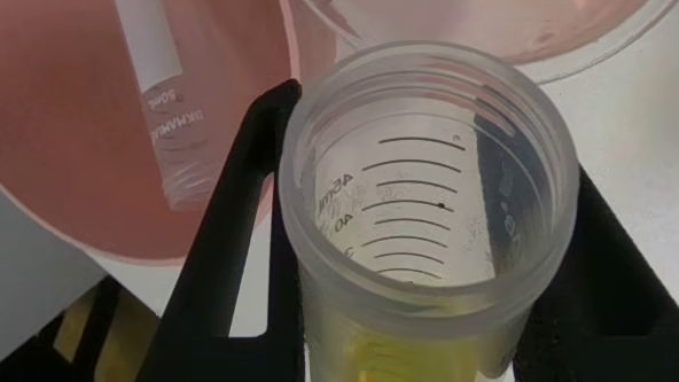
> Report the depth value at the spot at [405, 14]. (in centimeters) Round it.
25 cm
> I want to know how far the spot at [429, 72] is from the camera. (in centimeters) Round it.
10 cm
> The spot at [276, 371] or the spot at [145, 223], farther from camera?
The spot at [145, 223]
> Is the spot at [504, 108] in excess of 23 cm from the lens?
No
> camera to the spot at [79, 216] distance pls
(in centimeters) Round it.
25 cm
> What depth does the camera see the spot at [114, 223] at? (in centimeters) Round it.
25 cm
